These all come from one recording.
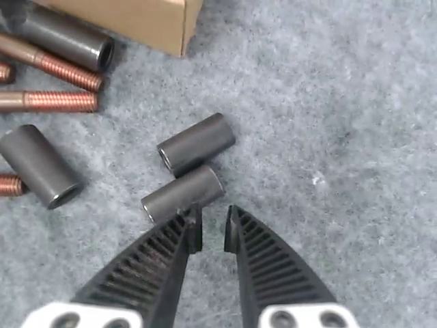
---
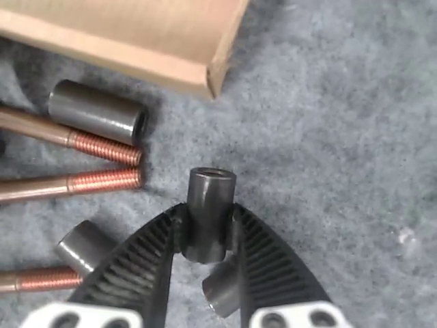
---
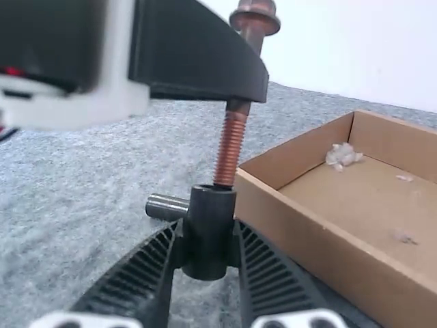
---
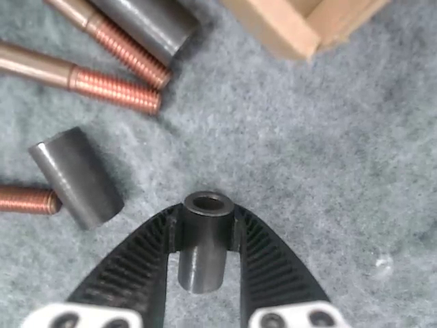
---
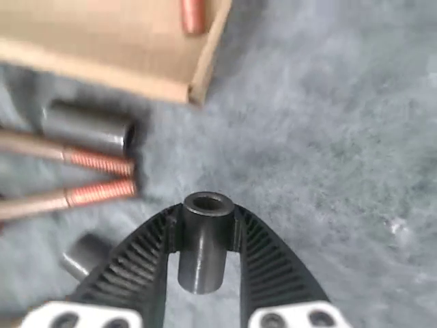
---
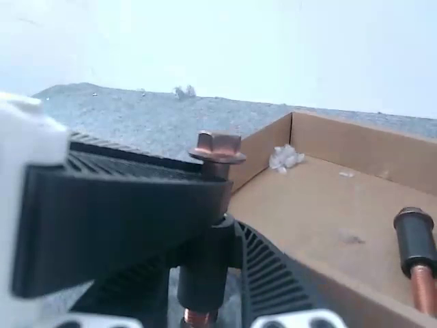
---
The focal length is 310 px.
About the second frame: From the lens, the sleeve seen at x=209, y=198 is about 115 millimeters away.
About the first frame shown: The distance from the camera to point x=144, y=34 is 157 millimeters.
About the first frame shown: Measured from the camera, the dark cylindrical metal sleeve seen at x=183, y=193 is 140 millimeters away.
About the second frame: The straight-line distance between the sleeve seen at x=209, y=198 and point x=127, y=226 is 51 millimeters.
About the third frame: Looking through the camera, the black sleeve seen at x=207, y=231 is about 112 millimeters away.
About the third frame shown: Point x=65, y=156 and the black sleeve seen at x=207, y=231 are 235 millimeters apart.
